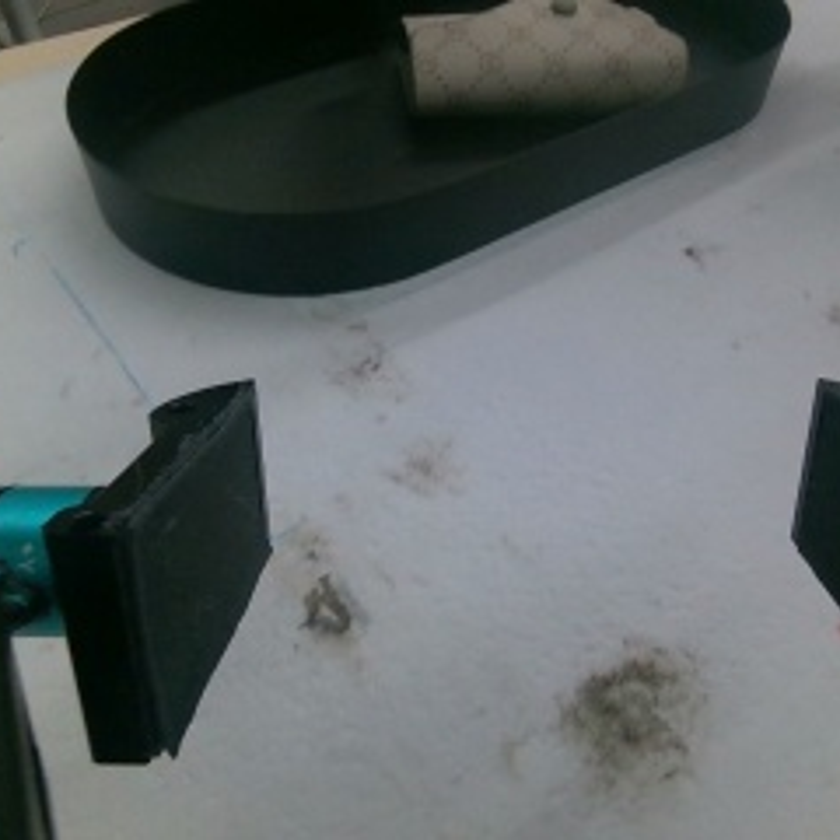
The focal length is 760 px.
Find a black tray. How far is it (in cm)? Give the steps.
Position in the image: (278, 183)
Endpoints: (82, 147), (691, 147)
Size in the image = 691 − 82 = 609 px
Physical size ≈ 21.9 cm
Depth = focal length × physical size ÷ size in the image = 760 × 21.9 ÷ 609 = 27.3 cm
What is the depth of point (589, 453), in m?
0.20
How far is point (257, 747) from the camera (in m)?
0.15
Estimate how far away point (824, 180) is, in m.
0.29
